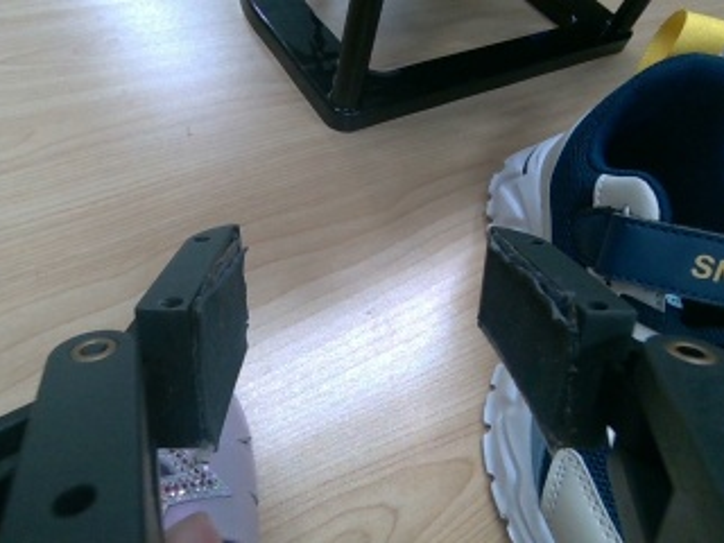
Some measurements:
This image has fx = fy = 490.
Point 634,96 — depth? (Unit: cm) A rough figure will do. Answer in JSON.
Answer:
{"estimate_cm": 20}
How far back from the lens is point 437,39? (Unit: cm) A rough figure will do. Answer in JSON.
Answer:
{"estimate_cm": 35}
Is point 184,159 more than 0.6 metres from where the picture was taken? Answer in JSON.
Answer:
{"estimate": false}
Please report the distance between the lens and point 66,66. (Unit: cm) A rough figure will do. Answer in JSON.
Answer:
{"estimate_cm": 27}
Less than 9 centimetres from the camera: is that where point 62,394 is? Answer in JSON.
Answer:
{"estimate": true}
